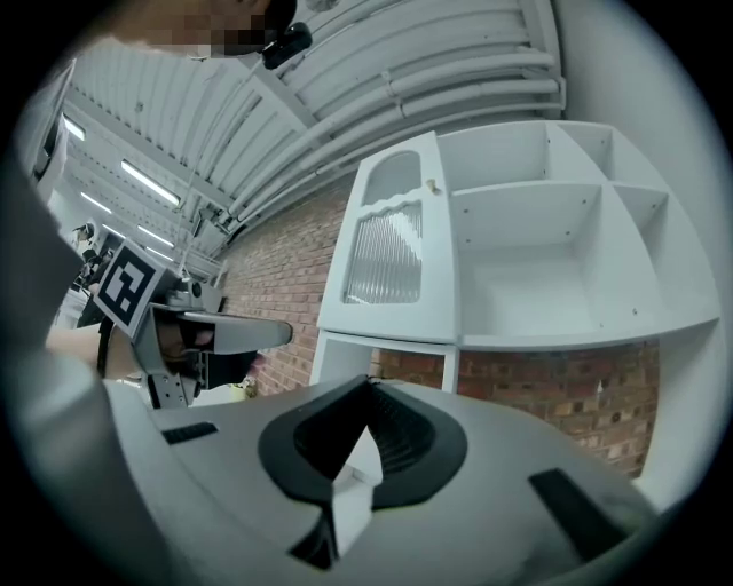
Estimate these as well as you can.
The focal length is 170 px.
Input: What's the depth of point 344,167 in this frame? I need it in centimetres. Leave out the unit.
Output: 128.0
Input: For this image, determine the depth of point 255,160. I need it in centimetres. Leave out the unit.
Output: 152.2
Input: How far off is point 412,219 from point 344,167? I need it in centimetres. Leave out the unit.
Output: 131.3
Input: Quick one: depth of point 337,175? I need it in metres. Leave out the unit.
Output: 1.369
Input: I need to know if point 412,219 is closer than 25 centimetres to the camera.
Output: No.
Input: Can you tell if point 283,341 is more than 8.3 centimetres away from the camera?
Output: Yes.
